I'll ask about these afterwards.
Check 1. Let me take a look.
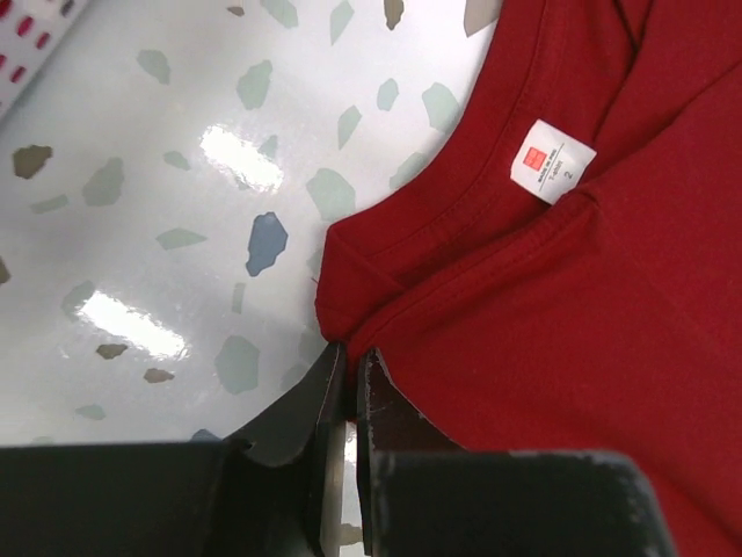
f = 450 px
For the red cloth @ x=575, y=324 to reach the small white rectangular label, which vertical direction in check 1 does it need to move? up
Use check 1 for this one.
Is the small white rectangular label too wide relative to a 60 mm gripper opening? no
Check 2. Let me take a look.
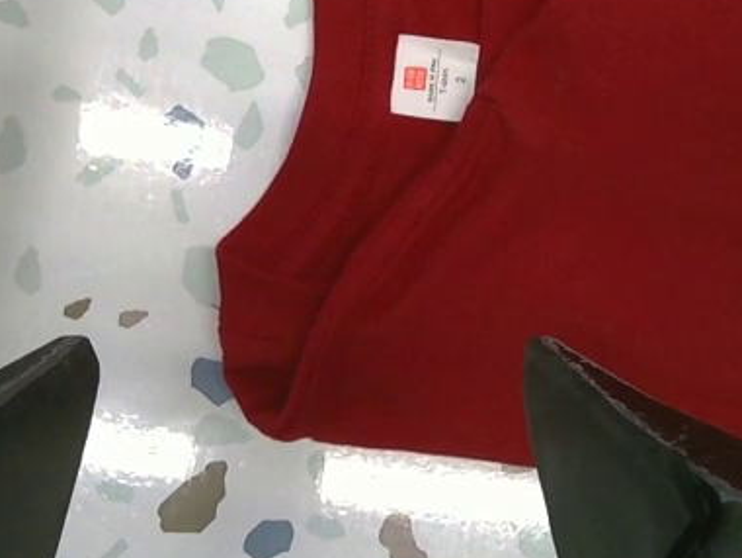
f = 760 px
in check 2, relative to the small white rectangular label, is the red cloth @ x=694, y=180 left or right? right
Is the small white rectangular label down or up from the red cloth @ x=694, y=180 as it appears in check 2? up
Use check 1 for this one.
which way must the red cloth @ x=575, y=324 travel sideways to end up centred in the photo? left
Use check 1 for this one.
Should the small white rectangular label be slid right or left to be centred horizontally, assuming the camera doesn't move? left
